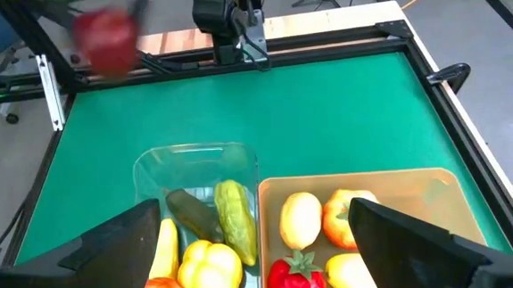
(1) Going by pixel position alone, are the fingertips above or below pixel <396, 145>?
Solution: below
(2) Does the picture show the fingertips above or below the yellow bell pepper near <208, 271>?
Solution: above
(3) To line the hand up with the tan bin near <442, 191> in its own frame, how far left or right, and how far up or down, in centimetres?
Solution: 26.9 cm right, 11.7 cm down
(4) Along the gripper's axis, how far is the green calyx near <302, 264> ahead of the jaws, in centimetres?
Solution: approximately 18.2 cm
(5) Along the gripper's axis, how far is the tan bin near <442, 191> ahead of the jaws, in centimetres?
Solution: approximately 24.9 cm
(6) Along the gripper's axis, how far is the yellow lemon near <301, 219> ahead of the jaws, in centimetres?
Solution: approximately 23.2 cm
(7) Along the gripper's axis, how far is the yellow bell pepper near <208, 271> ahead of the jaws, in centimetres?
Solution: approximately 16.6 cm
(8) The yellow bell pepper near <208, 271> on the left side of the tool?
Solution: yep
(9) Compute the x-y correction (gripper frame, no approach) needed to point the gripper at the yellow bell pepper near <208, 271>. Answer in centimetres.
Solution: 3.9 cm left, 17.6 cm down
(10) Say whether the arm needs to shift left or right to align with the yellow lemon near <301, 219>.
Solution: right
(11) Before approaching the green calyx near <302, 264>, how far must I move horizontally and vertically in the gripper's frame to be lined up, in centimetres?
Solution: 7.1 cm right, 18.0 cm down
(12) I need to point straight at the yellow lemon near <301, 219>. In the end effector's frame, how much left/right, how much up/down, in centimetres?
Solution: 7.8 cm right, 15.0 cm down
